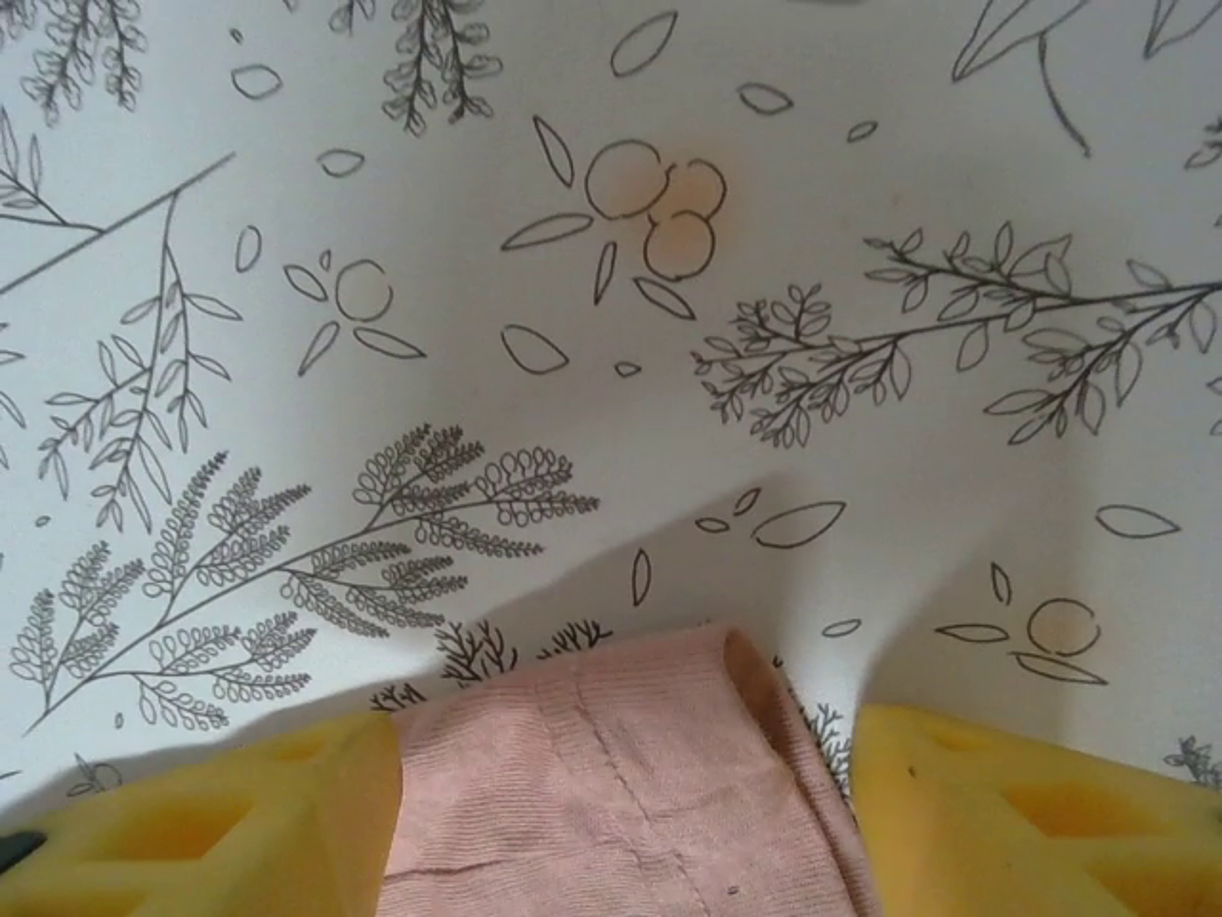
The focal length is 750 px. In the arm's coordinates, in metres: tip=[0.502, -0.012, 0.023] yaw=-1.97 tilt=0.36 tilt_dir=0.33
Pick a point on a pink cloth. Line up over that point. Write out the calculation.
Pink cloth: at (642, 778)
Spot straight below the gripper: (628, 737)
Error right in the image ≈ 0.001 m
Error up in the image ≈ -0.006 m
Image right, in the arm's axes = (cos(yaw), sin(yaw)) = (cos(-1.97), sin(-1.97)) = (-0.389, -0.921)
Image up, in the arm's axes = (-sin(yaw), cos(yaw)) = (0.921, -0.389)
Move = error right × image right + error up × image up = 0.001 × (-0.389, -0.921) + (-0.006) × (0.921, -0.389) = (-0.006, 0.001) m
Goal = tip + move = (0.502, -0.012) + (-0.006, 0.001) = (0.496, -0.011) m
Distance to move = √((-0.006)² + 0.001²) = 0.006 m
Already lined up (within 0.02 m)? 0.006 < 0.02, so yes
